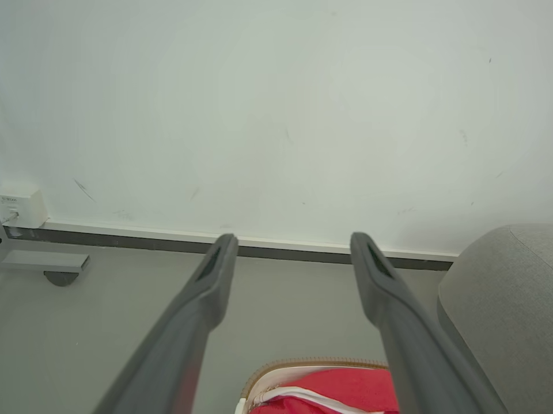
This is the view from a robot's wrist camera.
**Question:** I need to know which of the point at [155, 310] and the clothing located at [344, 386] is farther from the camera.
**Answer:** The point at [155, 310]

**Question:** how far is the seat located at [552, 310] from the clothing located at [344, 386] in real life
(Unit: inches)
**Answer:** 13.6 inches

**Question:** which one is more distant the point at [287, 384] or the point at [95, 78]
**Answer:** The point at [95, 78]

**Question:** So how far away from us is the seat located at [552, 310] in this picture? (Unit: inches)
**Answer:** 15.6 inches

**Question:** Need depth of the point at [319, 248] from the camera. (Unit: inches)
**Answer:** 32.1 inches

**Question:** ok so the point at [451, 148] and the point at [381, 43], which one is further away from the camera in this shot
**Answer:** The point at [451, 148]

